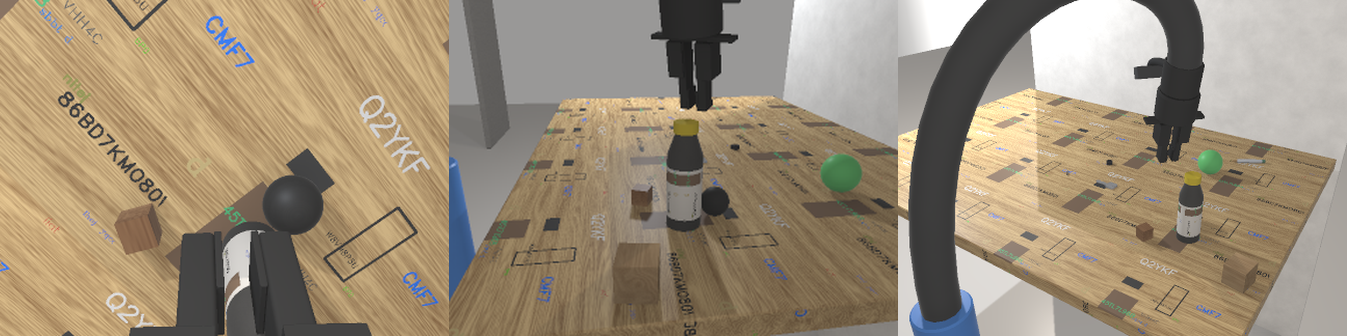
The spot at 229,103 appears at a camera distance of 0.270 m.
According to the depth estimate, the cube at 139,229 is 0.268 m from the camera.
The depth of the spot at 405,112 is 0.277 m.
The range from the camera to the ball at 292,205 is 0.251 m.
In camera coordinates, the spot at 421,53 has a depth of 0.266 m.
